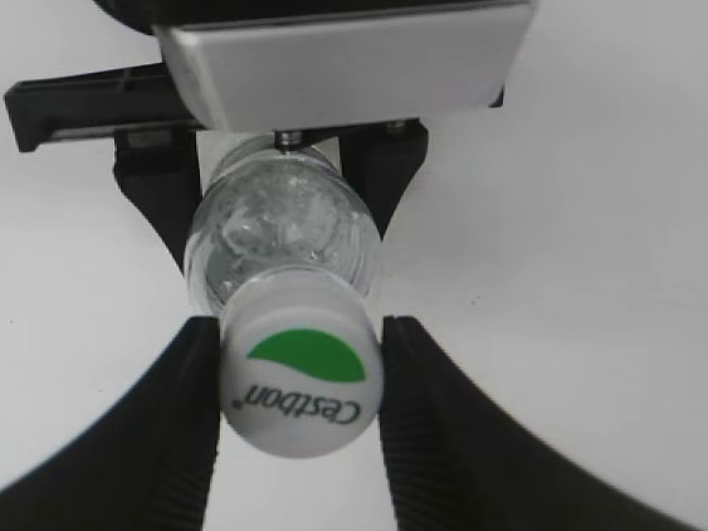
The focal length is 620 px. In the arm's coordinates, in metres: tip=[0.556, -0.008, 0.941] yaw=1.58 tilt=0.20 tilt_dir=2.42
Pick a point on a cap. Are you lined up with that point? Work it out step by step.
Cap: at (299, 384)
Spot straight below the gripper: (302, 365)
Error right in the image ≈ -0.002 m
Error up in the image ≈ 0.002 m
Image right, in the arm's axes = (cos(yaw), sin(yaw)) = (cos(1.58), sin(1.58)) = (-0.009, 1.000)
Image up, in the arm's axes = (-sin(yaw), cos(yaw)) = (-1.000, -0.009)
Move = error right * image right + error up * image up = -0.002 * (-0.009, 1.000) + 0.002 * (-1.000, -0.009) = (-0.002, -0.002) m
New position = tip + move = (0.556, -0.008) + (-0.002, -0.002) = (0.554, -0.010) m
Length of the move = sqrt((-0.002)^2 + (-0.002)^2) = 0.003 m
Lined up (within 0.02 m)? 0.003 < 0.02, so yes
